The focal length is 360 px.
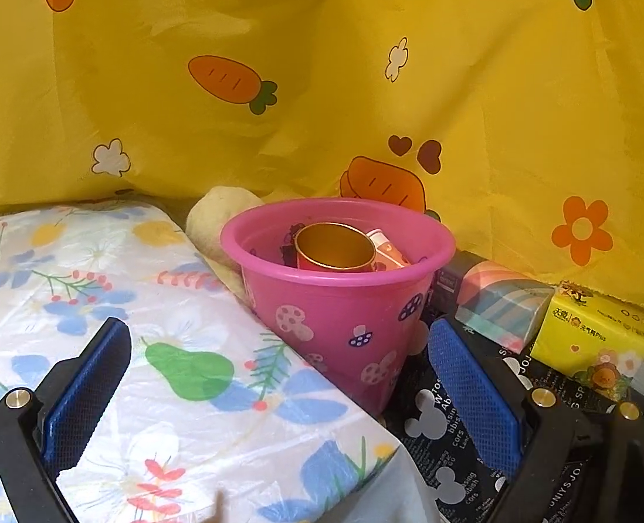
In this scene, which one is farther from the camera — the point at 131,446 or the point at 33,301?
the point at 33,301

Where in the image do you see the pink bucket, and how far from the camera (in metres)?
(339, 313), 0.301 metres

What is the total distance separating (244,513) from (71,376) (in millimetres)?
160

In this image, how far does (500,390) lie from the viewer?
78 mm

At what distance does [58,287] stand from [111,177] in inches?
8.52

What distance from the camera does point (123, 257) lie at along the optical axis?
40.8 cm

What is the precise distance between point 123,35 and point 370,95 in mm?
415

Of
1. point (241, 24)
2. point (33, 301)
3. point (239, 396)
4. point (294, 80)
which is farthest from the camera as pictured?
point (294, 80)

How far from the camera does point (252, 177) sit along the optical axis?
0.678 meters

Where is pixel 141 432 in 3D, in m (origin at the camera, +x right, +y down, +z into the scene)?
(-0.122, 0.125, 0.214)

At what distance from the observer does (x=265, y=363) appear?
29.7cm

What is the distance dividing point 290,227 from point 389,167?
218 millimetres

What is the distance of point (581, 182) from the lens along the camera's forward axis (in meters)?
0.339

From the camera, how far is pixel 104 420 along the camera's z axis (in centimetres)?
21.4

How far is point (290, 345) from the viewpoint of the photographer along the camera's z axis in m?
0.334

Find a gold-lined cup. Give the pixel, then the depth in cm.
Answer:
(334, 247), 33.9 cm

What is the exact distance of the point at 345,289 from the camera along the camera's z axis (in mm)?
285

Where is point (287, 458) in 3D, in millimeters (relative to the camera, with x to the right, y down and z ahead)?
(-19, 132, 217)

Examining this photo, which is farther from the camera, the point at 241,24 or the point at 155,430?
the point at 241,24
